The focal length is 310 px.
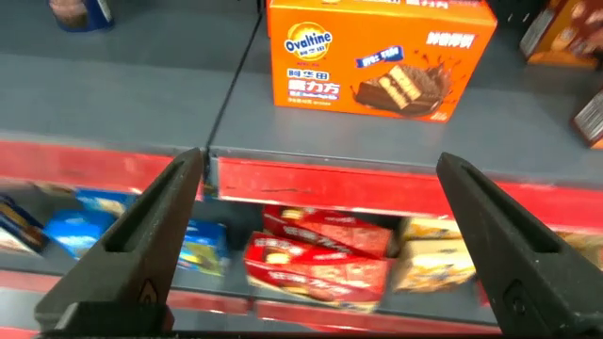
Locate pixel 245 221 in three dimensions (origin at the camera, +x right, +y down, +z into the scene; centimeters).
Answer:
(-9.9, 9.9, 57.9)

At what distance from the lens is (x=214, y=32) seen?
1.334 ft

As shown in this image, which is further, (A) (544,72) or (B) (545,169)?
(A) (544,72)

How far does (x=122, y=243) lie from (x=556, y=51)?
0.46m

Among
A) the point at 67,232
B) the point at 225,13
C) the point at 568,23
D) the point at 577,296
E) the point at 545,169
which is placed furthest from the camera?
the point at 67,232

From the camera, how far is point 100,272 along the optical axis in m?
0.07

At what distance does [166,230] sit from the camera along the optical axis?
0.09 m

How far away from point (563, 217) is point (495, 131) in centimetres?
9.2

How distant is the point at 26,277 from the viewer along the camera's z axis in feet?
2.00

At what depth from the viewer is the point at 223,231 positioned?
0.54m

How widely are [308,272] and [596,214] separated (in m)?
0.34

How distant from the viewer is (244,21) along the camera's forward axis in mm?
425

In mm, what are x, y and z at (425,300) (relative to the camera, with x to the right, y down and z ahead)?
(241, 251, 584)

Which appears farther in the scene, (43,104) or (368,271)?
(368,271)

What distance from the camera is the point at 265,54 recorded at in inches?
14.69

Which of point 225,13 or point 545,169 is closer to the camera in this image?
point 545,169

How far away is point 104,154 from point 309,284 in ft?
1.13

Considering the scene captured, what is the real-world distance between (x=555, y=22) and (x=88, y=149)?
1.594ft

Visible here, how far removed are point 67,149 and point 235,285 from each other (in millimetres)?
399

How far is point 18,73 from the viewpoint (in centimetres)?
34.6

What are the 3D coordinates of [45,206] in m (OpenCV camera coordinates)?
(-0.528, 0.080, 0.645)

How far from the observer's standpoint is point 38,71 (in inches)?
13.72

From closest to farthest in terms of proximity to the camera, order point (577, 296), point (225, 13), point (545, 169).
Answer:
point (577, 296) < point (545, 169) < point (225, 13)
